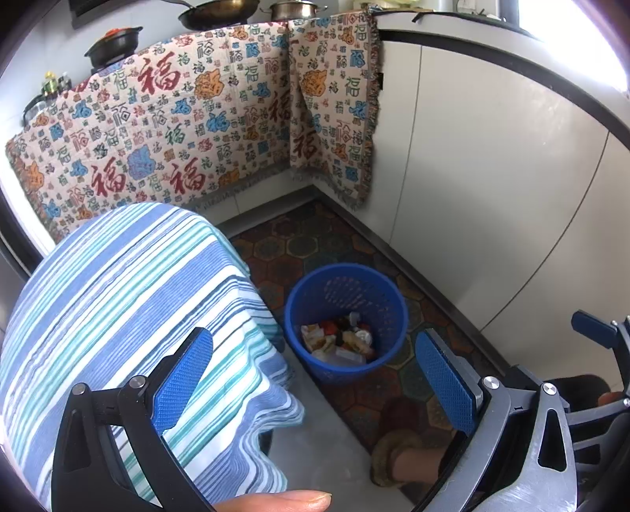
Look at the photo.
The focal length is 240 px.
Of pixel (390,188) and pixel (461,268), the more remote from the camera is pixel (390,188).
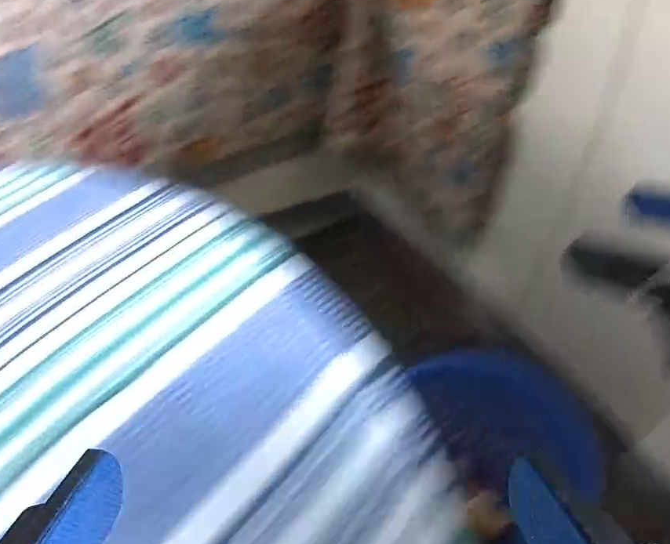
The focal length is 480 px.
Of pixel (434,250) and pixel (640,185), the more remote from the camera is pixel (434,250).
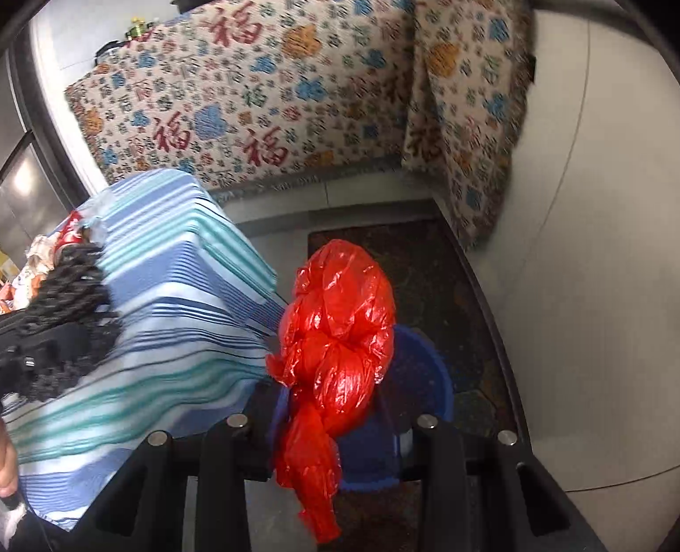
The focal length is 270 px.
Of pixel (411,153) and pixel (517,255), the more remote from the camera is pixel (411,153).
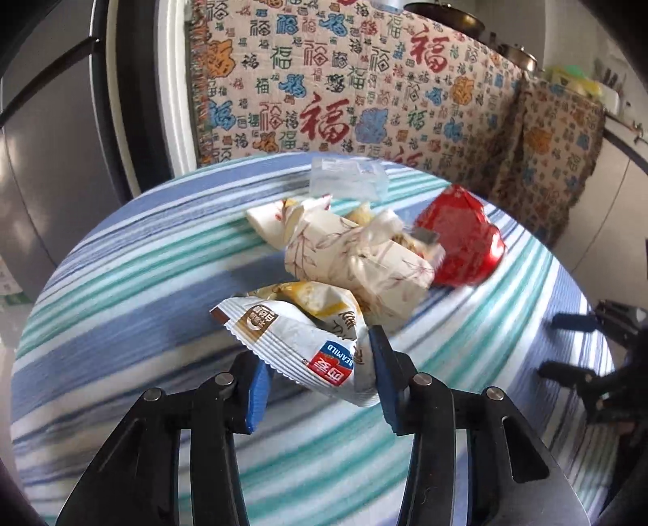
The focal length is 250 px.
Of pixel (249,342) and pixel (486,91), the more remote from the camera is pixel (486,91).
